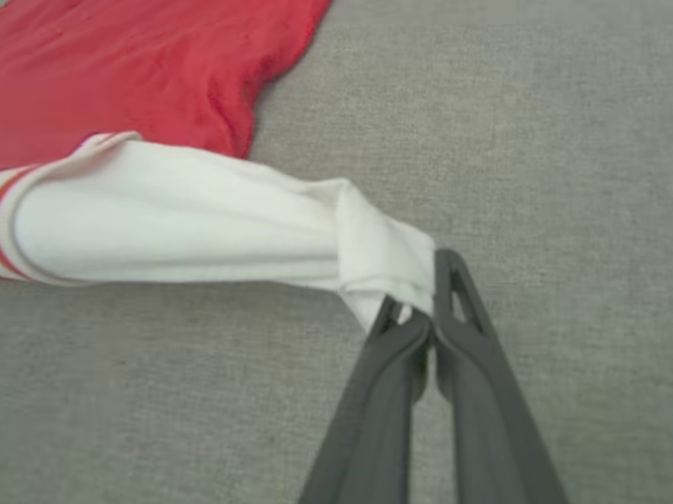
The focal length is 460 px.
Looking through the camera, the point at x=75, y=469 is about 190 millimetres away.
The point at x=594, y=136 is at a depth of 171 millimetres.
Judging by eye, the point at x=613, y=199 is 156 millimetres from the camera.
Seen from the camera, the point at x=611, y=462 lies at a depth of 124 millimetres.
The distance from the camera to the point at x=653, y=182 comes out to 154 millimetres.
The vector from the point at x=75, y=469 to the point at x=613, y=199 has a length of 226 millimetres.
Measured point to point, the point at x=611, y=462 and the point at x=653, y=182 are 102 millimetres apart.
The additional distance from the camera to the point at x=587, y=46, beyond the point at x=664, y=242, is 50 millimetres.
